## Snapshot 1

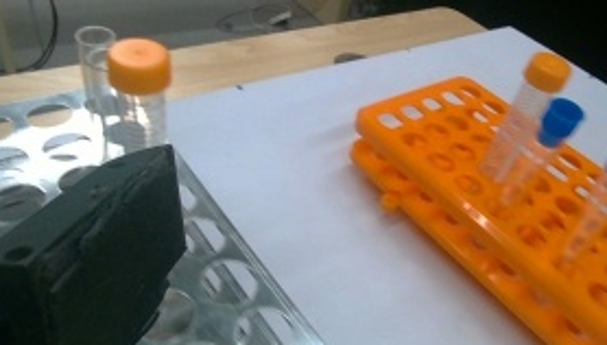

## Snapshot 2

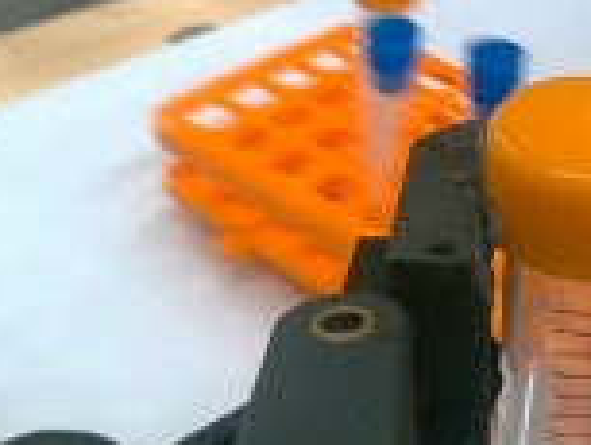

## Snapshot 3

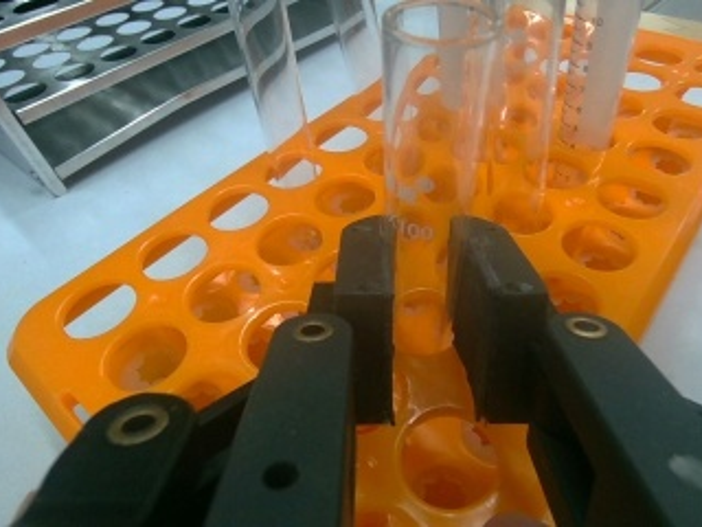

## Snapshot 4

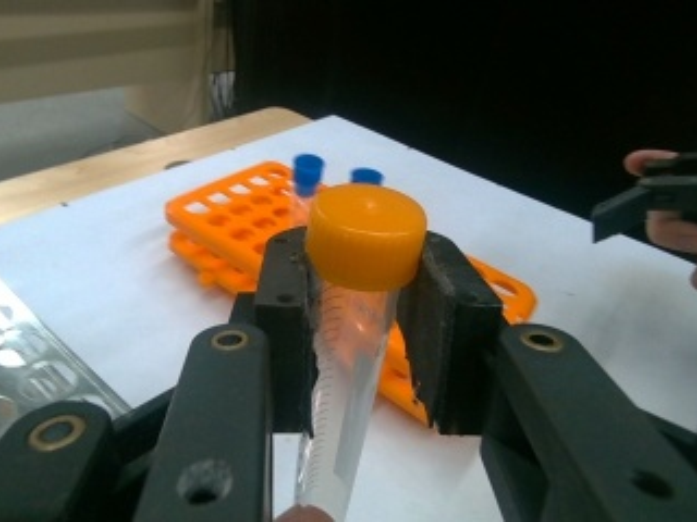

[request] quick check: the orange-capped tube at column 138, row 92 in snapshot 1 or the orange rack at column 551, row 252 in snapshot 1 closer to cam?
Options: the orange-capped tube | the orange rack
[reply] the orange-capped tube
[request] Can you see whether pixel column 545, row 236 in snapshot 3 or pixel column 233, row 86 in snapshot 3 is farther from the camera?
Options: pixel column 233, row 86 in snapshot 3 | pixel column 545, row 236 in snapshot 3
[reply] pixel column 233, row 86 in snapshot 3
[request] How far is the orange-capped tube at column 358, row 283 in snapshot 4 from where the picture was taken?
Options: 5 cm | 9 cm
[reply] 9 cm
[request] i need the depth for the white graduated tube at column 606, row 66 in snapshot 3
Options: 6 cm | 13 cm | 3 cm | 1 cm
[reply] 13 cm
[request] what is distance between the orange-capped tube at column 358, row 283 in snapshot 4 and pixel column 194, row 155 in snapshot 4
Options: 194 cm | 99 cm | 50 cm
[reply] 50 cm
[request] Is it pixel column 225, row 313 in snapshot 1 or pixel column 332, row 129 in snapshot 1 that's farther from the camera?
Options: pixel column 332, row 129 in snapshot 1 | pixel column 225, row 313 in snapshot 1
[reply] pixel column 332, row 129 in snapshot 1
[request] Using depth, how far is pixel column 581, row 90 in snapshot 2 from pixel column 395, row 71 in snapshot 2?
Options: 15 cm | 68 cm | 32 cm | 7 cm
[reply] 15 cm
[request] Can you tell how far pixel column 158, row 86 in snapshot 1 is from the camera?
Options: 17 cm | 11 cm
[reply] 17 cm
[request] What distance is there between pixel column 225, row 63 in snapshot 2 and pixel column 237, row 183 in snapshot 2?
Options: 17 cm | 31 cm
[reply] 17 cm
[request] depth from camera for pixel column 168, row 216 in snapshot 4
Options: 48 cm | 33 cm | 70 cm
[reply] 33 cm
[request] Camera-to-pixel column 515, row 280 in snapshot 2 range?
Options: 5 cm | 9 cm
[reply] 9 cm
